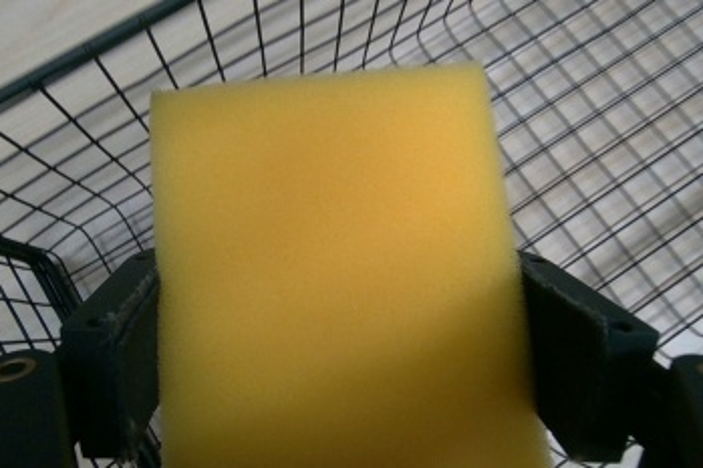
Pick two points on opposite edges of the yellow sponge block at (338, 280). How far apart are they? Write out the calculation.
True span ≈ 6.8 cm
Edge pixels: (164, 288), (518, 273)
Apparent span = √((518 - 164)² + (288 - 273)²) = 354 px
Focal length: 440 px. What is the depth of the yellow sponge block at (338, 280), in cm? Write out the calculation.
Depth = focal length · true span / apparent span = 440 · 6.8 / 354 = 8.5 cm
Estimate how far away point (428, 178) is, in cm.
8.5
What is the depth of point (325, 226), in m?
0.083
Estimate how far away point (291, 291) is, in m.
0.082
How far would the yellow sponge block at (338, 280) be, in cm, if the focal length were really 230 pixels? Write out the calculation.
Depth = focal length · true span / apparent span = 230 · 6.8 / 354 = 4.4 cm
